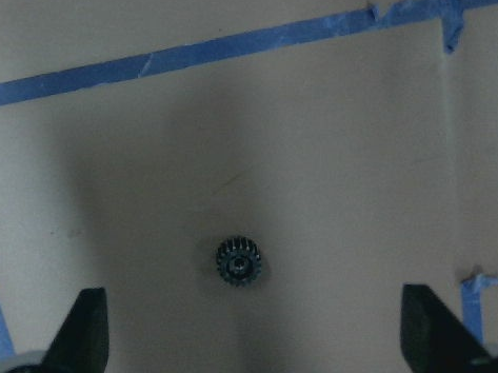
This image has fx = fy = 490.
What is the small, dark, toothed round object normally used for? Transmitting rotation in a machine
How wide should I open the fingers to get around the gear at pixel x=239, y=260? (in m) ~0.021 m.
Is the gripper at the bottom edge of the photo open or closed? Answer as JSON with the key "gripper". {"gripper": "open"}
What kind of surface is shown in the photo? A plain, flat greyish-beige surface
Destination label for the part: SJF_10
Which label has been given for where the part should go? SJF_10
